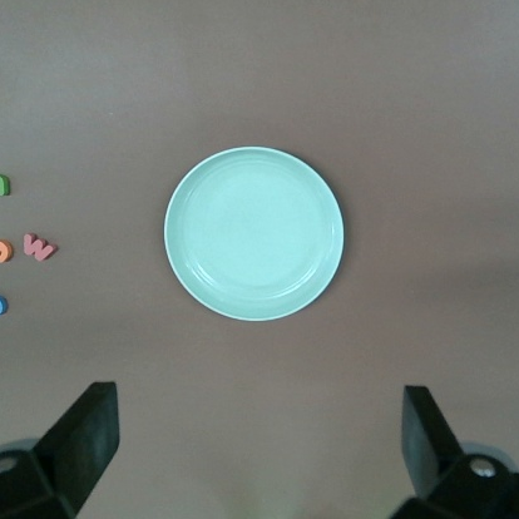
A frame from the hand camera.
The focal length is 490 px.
- If the hand keeps moving straight where it points, how far until the fingertips are level with the blue plate located at column 252, row 218?
A) 27.5 cm
B) 56.9 cm
C) 81.9 cm
D) 39.6 cm
- D) 39.6 cm
- Does aligning the hand with the blue plate located at column 252, row 218 involve moving right?
A) No
B) Yes
- A) No
- For the blue plate located at column 252, row 218, give the up-or-down offset from the gripper's boresight in the wrist image.
- 1.6 cm up
